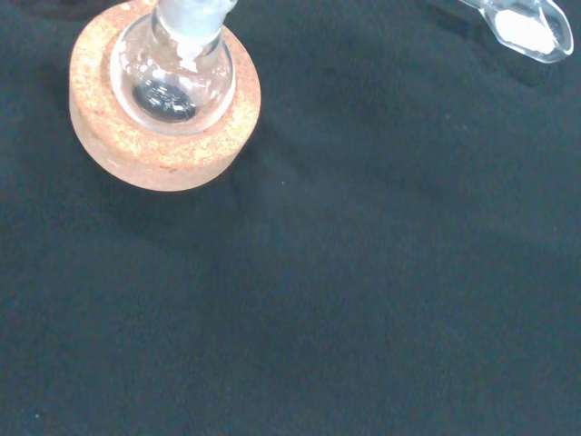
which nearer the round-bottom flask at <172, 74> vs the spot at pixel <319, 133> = the round-bottom flask at <172, 74>
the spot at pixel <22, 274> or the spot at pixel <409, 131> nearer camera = the spot at pixel <22, 274>
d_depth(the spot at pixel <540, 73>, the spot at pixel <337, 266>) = 9.5 centimeters
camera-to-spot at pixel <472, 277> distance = 29.7 centimeters
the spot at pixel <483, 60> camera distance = 34.7 centimeters
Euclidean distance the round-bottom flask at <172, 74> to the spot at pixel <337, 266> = 11.7 centimeters
